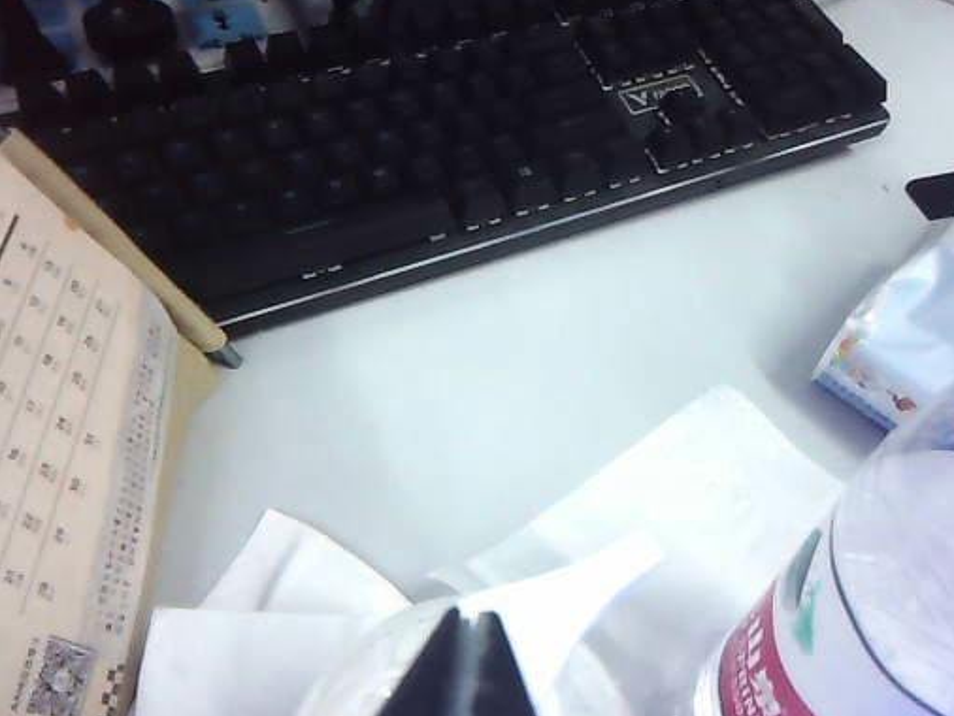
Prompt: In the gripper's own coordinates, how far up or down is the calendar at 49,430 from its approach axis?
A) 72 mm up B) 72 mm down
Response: B) 72 mm down

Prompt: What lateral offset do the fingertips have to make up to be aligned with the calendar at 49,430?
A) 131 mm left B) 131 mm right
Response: A) 131 mm left

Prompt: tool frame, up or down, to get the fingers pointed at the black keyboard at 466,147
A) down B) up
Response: A) down

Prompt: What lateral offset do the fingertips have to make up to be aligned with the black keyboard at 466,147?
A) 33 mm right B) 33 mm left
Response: B) 33 mm left

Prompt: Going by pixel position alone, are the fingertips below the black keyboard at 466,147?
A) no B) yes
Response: B) yes

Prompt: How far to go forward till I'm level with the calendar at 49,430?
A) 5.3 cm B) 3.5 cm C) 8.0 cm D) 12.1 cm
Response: D) 12.1 cm

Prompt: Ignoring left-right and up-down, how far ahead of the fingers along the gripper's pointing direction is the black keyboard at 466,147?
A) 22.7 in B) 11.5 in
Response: B) 11.5 in

